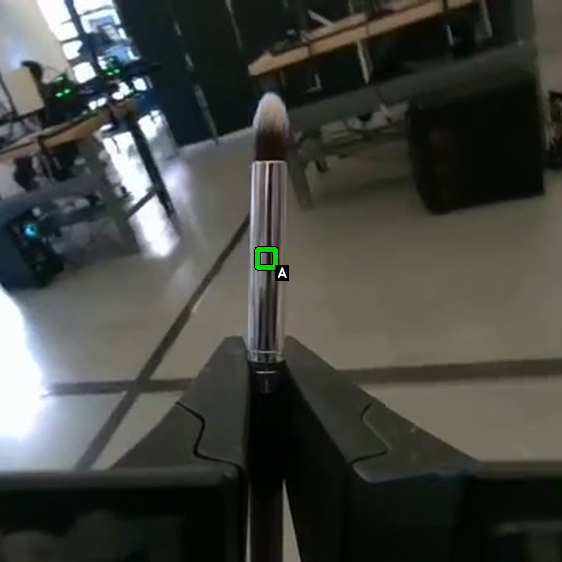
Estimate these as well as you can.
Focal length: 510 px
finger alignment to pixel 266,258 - left: 0.2 cm; up: 2.5 cm
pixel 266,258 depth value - 9.8 cm
